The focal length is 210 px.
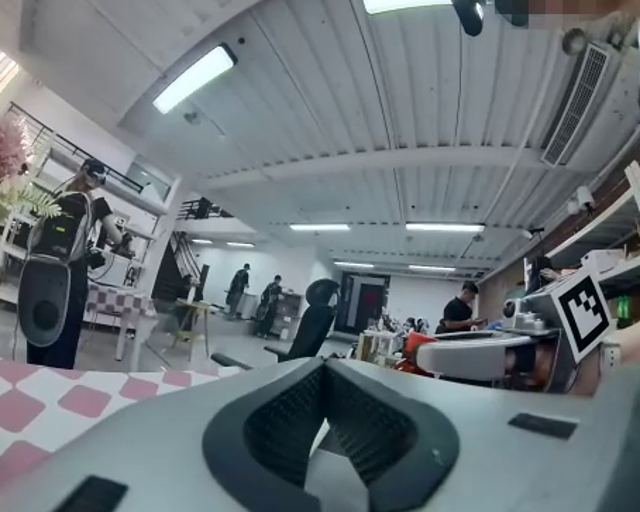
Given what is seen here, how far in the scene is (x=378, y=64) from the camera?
4.459ft

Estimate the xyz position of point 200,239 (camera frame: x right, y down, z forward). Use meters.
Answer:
(-3.478, -0.471, 5.769)

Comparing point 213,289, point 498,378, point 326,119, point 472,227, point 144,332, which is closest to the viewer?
point 498,378

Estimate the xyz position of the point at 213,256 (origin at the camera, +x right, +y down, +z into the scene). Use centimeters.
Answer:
(-293.0, 1.7, 554.4)

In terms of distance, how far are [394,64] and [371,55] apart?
20.2cm

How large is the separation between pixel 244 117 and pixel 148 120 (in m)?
1.615

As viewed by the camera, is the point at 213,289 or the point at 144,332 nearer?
the point at 144,332

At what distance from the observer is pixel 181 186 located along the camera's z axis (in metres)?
3.334

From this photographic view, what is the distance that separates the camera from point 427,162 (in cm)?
213.0

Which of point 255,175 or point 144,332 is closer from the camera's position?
point 144,332

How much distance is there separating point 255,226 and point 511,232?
5.344 meters

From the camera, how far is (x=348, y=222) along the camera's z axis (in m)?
4.428

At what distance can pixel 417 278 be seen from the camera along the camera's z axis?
15.996 feet

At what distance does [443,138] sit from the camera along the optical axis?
6.398 ft

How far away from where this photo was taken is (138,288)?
2790mm

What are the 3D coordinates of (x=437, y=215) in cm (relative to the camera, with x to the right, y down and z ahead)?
(210.5, -72.2, 346.6)

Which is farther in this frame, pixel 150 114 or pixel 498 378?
pixel 150 114

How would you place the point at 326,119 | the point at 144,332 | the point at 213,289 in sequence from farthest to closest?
the point at 213,289
the point at 326,119
the point at 144,332

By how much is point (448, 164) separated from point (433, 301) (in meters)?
3.565

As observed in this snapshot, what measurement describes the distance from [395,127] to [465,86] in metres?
0.827

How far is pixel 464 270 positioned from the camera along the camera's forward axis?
443.5 centimetres

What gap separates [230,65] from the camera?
1222mm

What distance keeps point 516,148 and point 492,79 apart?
94.1 cm
